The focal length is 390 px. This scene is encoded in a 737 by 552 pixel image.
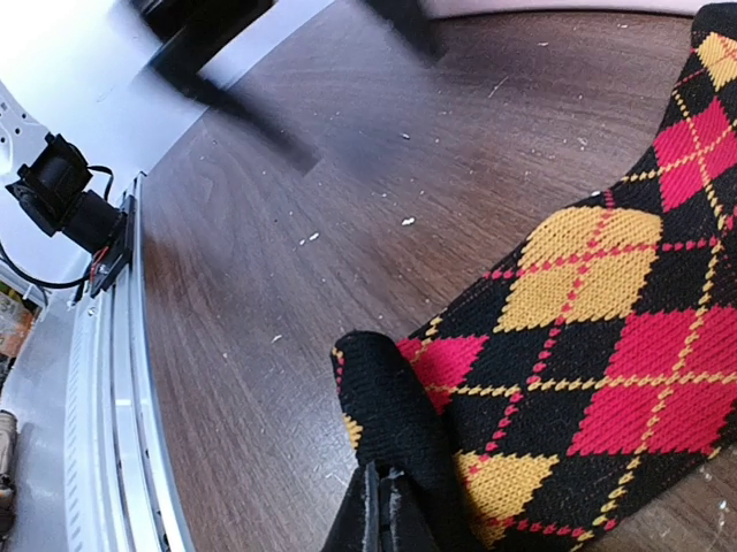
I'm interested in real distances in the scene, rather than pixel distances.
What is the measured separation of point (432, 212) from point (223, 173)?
224mm

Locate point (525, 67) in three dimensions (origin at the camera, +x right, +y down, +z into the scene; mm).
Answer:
(77, -105, 170)

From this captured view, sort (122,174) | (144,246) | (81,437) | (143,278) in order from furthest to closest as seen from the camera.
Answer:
(122,174), (144,246), (143,278), (81,437)

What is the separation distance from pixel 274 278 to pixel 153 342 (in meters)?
0.109

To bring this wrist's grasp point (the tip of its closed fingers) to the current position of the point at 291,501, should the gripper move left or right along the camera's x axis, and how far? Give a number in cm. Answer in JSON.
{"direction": "left", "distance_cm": 2.9}

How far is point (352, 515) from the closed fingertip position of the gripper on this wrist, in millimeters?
26

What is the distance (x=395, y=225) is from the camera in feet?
0.513

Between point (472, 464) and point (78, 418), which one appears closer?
point (472, 464)

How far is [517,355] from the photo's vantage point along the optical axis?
93 mm

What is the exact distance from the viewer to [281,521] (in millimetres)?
109

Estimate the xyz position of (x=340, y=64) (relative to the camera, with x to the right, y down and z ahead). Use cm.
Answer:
(-3.0, -18.1, 30.5)

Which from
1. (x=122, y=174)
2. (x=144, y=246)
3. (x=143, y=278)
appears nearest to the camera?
(x=143, y=278)

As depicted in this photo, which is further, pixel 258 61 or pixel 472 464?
pixel 258 61

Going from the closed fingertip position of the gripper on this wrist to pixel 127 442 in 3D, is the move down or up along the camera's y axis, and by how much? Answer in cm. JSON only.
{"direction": "down", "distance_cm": 4.2}

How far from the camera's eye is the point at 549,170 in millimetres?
129

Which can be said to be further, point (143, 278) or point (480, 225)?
point (143, 278)

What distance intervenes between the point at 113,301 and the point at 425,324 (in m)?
0.315

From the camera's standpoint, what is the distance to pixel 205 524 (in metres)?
0.123

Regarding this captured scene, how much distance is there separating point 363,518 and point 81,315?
0.421 metres

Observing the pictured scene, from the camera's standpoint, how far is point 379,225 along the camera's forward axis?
0.161 meters

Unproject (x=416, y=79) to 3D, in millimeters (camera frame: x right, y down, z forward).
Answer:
(26, -118, 218)

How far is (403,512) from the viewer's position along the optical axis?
0.223 feet

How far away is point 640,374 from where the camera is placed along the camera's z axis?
0.071m

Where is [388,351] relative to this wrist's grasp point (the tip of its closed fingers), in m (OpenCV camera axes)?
(0.002, -0.034, 0.009)

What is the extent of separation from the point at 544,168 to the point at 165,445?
208mm

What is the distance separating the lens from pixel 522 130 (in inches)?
5.80

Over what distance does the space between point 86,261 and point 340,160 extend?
1.528 ft
